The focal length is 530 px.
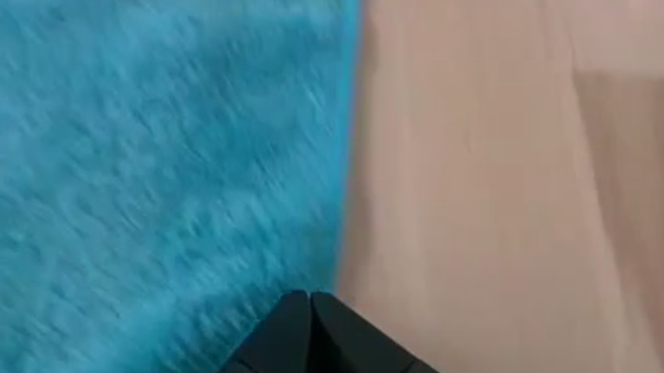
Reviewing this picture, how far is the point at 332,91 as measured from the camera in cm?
14.8

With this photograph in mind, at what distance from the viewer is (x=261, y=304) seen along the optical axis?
11.9 centimetres

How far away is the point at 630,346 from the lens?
0.440ft

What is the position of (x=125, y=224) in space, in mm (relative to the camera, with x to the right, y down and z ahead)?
(-50, 9, 122)

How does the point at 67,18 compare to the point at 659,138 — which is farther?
the point at 659,138

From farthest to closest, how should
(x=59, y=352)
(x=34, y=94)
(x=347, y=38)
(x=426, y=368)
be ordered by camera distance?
(x=347, y=38)
(x=34, y=94)
(x=59, y=352)
(x=426, y=368)

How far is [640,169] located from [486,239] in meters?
0.053

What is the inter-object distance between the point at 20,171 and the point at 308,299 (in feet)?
0.264

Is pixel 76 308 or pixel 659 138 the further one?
pixel 659 138

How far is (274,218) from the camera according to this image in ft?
0.422

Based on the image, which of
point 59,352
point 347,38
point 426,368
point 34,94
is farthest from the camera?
point 347,38

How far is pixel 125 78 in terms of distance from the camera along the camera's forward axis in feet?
0.451

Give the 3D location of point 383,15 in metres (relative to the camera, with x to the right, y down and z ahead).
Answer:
(0.014, -0.051, 0.163)

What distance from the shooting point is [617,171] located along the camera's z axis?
0.509 ft

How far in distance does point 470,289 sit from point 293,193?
50 mm

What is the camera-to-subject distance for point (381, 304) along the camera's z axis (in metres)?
0.126

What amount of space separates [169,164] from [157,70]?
0.029m

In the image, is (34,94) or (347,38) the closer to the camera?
(34,94)

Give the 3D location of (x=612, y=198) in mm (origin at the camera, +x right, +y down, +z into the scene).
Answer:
(75, 4, 151)

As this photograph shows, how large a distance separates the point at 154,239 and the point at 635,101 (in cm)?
14.3

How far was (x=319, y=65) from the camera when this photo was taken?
0.150 meters

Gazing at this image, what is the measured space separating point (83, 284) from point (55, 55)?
65mm

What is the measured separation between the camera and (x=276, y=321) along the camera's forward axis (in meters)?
0.085
